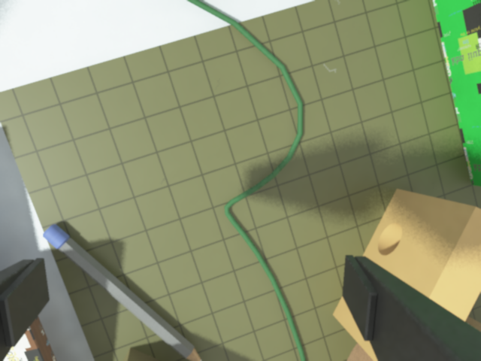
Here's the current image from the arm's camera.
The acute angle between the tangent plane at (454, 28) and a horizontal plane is 90°.
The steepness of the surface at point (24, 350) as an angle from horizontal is 20°.
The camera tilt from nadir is 10°.
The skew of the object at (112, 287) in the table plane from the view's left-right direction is 45°.
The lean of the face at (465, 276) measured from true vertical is 90°.
